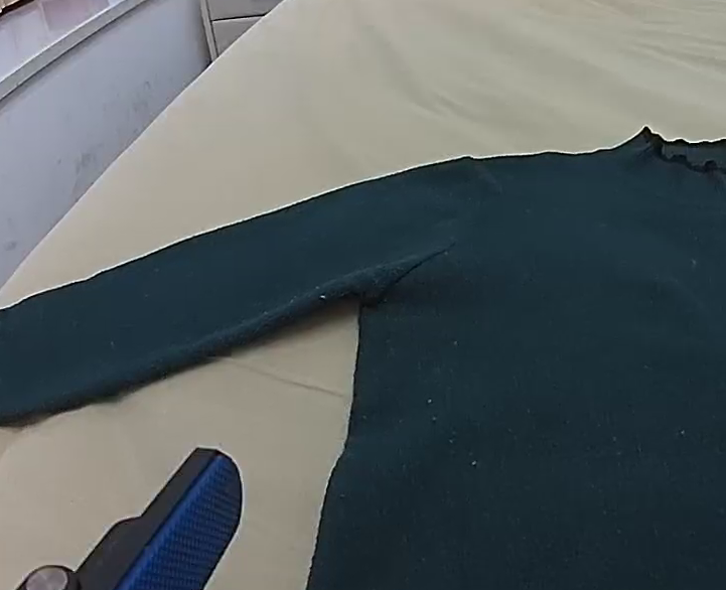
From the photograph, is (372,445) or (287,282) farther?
(287,282)

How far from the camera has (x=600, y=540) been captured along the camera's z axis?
262 millimetres

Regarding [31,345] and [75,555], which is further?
[31,345]

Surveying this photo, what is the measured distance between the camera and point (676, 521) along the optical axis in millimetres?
258

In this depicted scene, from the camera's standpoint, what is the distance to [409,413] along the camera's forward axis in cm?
34.2

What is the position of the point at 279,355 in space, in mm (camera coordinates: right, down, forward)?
(-54, 39, 396)

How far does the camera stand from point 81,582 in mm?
79

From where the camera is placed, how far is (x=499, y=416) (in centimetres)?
32.8

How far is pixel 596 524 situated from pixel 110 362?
0.324 m

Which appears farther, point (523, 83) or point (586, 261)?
point (523, 83)

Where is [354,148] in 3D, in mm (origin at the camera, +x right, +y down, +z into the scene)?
(-10, -138, 577)

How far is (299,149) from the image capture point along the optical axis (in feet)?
1.930

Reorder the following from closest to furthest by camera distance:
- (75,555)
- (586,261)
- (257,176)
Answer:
(75,555), (586,261), (257,176)

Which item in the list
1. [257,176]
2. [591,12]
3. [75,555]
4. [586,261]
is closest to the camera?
[75,555]

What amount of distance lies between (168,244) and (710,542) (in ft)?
1.460

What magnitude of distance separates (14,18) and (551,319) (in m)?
2.695

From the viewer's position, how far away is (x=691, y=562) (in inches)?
9.45

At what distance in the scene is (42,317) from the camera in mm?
454

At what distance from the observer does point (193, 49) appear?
2.236 metres

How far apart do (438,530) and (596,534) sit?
76mm

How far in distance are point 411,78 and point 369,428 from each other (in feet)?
1.567

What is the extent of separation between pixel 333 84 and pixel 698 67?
453mm

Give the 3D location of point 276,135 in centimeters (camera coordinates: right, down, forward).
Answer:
(-9.3, -16.2, 62.1)
